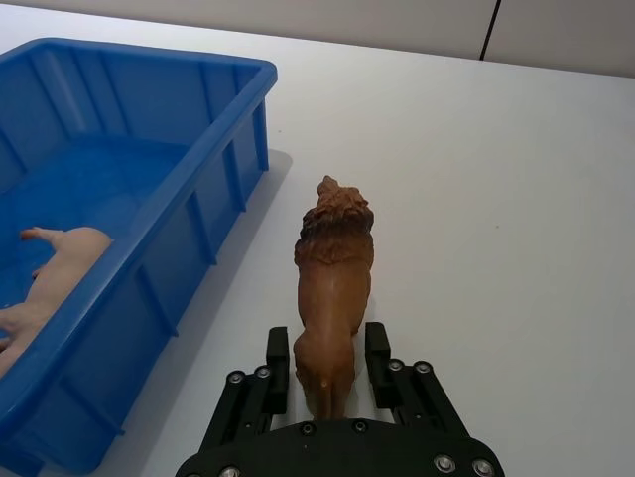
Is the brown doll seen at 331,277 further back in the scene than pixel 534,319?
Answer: nope
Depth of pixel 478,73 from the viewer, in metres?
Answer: 0.410
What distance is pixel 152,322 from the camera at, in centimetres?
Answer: 16.9
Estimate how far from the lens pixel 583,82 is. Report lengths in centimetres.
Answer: 39.3
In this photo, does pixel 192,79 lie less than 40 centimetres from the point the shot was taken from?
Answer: yep
